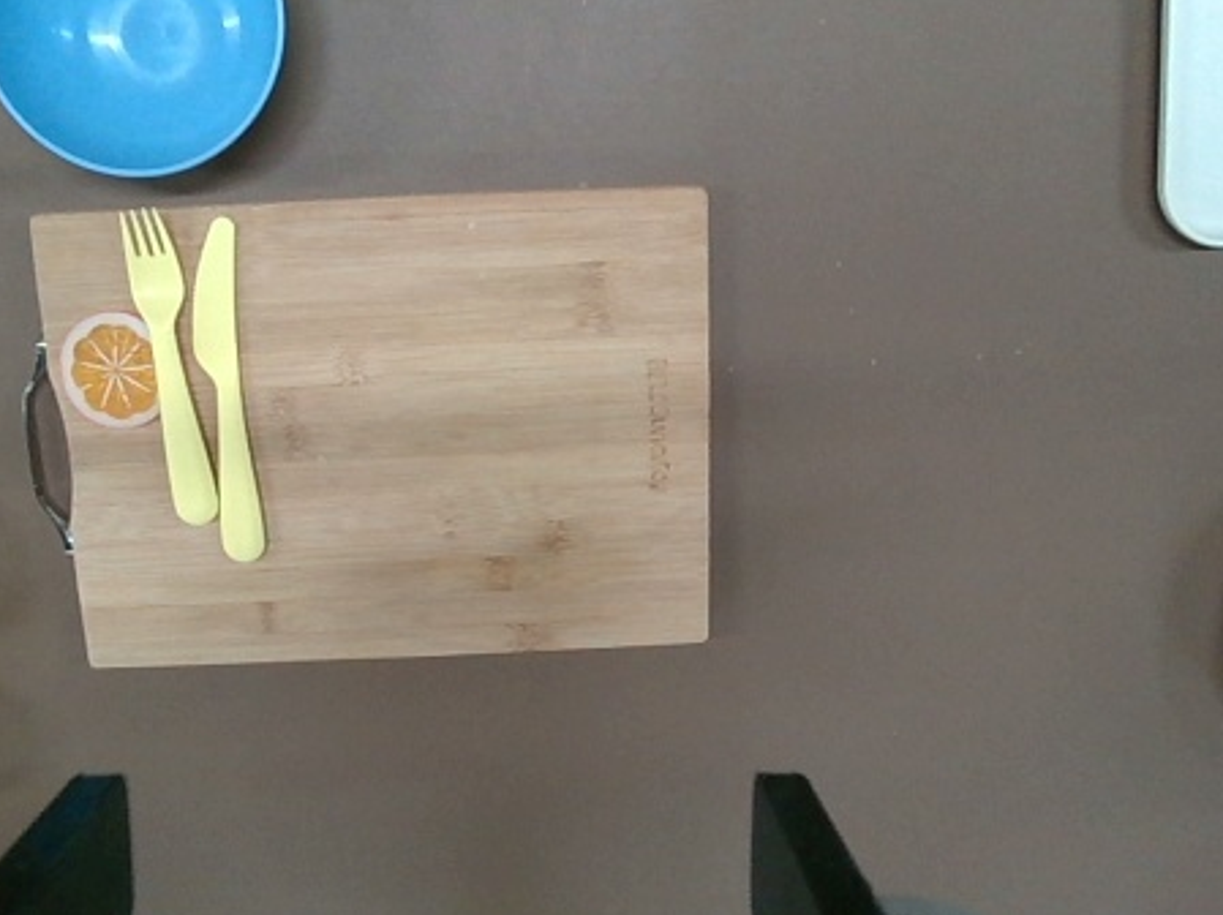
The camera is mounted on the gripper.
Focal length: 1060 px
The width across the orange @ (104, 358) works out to 4.7 centimeters.
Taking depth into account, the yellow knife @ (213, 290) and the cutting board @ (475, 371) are 13.3 centimeters apart.
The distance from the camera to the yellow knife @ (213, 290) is 51.1 centimeters.
